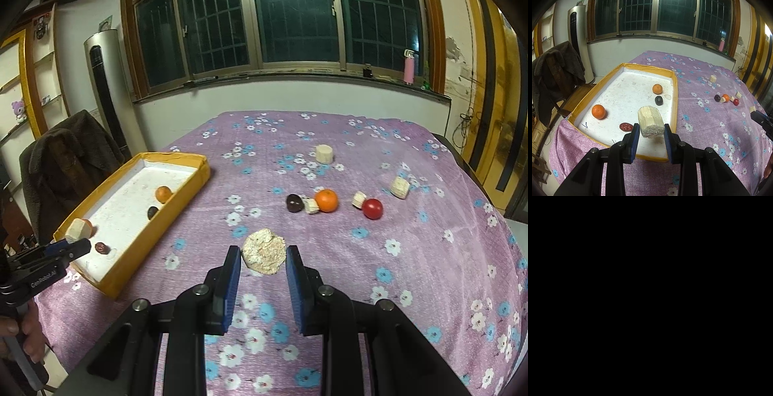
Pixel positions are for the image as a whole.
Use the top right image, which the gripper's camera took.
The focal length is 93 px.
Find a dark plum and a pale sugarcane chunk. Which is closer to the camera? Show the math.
Dark plum: at (659, 100), depth ≈ 24.6 cm
Pale sugarcane chunk: at (650, 121), depth ≈ 9.6 cm
Compare the depths: 9.6 < 24.6
Closer: pale sugarcane chunk
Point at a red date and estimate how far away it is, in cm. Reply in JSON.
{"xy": [626, 127], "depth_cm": 18.2}
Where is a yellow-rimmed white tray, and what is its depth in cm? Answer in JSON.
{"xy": [649, 67], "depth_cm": 34.8}
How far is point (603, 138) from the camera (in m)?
0.168
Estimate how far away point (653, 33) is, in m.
1.143
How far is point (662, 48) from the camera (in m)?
1.183
